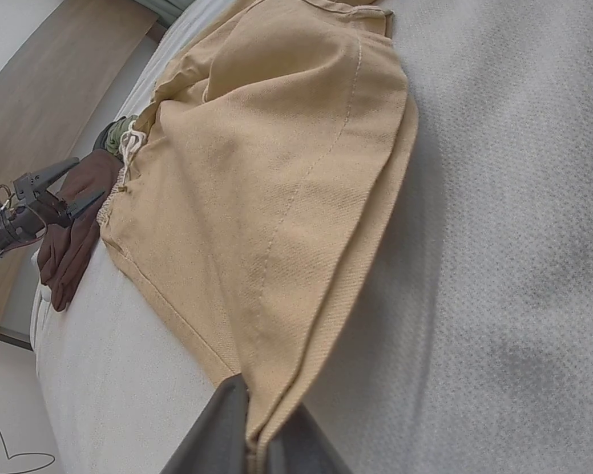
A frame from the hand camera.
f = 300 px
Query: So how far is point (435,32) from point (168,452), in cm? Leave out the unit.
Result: 26.3
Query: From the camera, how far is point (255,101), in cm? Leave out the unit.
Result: 11.4
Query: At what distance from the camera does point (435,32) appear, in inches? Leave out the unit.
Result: 4.8
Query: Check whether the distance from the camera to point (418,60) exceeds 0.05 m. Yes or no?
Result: Yes
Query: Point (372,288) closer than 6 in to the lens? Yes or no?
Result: Yes
